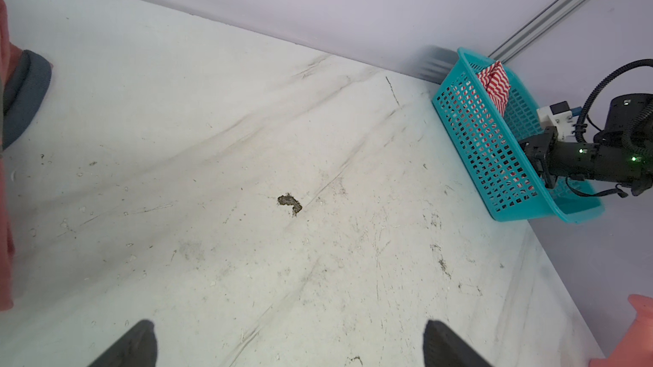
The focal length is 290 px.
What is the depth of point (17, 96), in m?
0.233
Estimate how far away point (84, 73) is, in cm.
28.8
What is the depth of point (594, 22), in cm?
58.0
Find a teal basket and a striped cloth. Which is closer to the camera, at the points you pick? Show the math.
Teal basket: pixel (486, 134), depth ≈ 53.5 cm
Striped cloth: pixel (492, 76), depth ≈ 63.0 cm
Depths: 53.5 < 63.0
Closer: teal basket
